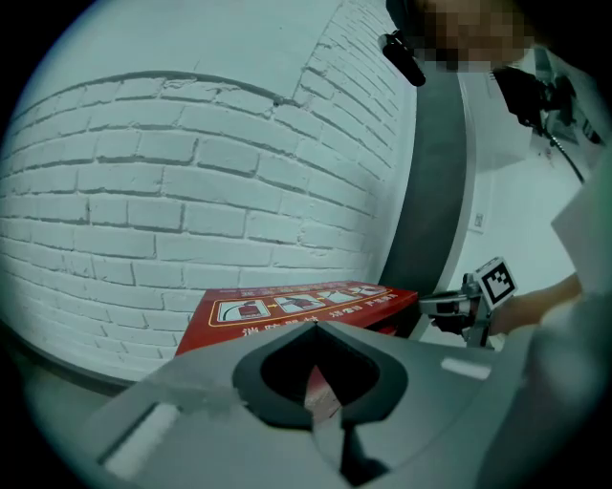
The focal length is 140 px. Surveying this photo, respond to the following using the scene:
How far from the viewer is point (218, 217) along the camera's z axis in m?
0.25

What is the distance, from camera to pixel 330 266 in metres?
0.43

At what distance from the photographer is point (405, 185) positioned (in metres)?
0.44

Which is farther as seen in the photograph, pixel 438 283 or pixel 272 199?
pixel 438 283

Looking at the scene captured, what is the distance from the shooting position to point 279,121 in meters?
0.24

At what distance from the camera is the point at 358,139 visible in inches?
13.30

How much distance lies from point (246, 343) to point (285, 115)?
0.38 meters

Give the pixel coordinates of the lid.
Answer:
[297, 308]

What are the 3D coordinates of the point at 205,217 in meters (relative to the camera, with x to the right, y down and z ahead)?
(-0.198, -0.056, 0.240)

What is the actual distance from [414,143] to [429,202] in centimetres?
24.9

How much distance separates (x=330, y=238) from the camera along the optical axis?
1.291ft

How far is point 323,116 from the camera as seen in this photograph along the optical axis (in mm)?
277

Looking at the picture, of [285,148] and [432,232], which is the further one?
[432,232]

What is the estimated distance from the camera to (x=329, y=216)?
37.1 cm

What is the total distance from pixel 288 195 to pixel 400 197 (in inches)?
15.79

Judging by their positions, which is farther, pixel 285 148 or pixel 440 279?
pixel 440 279

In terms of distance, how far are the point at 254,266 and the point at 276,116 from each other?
334 millimetres

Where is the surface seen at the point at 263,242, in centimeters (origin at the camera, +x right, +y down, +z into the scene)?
(-10.0, -1.0, 31.0)
